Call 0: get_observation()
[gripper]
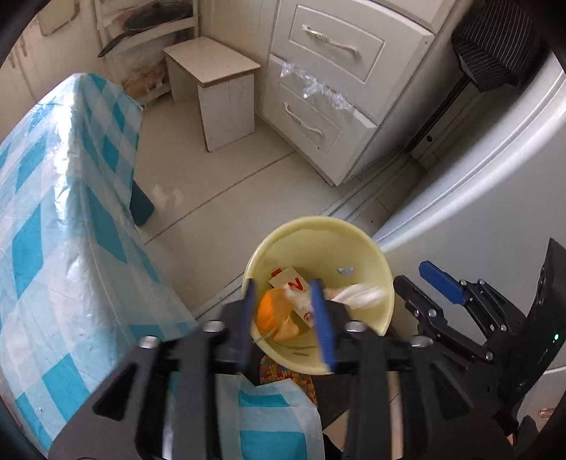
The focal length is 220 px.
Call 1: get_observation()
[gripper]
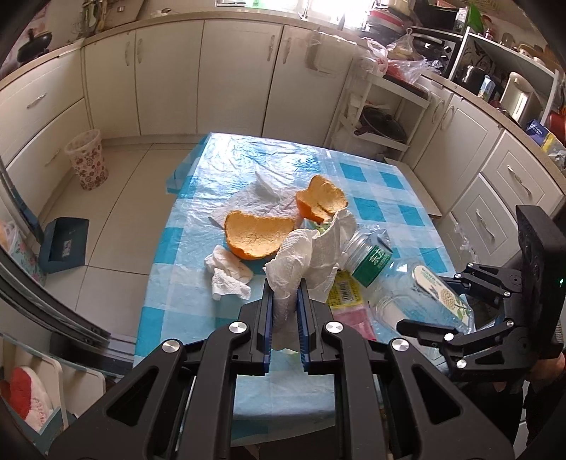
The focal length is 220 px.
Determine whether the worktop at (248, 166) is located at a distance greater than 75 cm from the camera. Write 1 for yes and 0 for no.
0

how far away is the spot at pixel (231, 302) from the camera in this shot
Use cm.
approximately 22.1 cm

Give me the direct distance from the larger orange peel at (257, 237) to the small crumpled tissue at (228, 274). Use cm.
approximately 6.9 cm

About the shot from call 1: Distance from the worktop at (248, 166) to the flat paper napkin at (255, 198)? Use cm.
approximately 8.5 cm

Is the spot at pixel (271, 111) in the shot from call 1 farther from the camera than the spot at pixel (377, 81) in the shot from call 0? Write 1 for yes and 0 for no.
1

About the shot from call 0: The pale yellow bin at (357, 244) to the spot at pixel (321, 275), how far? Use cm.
approximately 13.9 cm

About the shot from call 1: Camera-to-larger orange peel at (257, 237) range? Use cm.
approximately 28.1 cm

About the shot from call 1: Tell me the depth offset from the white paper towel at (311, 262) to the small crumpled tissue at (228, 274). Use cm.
approximately 11.5 cm

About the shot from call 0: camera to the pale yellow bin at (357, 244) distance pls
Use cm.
approximately 31.7 cm

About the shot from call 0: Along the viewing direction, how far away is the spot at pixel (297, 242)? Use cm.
approximately 32.6 cm

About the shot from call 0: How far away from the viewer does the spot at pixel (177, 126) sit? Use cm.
approximately 64.4 cm

